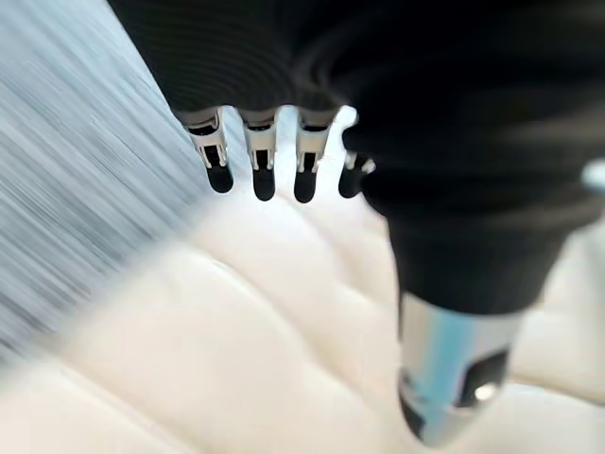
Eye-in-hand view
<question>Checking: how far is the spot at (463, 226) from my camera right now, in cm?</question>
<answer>The camera is 7.7 cm from the spot at (463, 226).</answer>
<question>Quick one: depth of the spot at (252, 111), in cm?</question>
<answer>The depth is 8.7 cm.</answer>
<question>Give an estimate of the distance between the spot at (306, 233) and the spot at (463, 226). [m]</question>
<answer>0.415 m or so.</answer>
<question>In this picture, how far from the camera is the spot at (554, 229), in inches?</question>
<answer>The spot at (554, 229) sits about 3.1 in away.</answer>
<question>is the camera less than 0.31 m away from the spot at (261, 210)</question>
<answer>Nope</answer>
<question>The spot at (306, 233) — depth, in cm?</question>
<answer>Roughly 48.9 cm from the viewpoint.</answer>
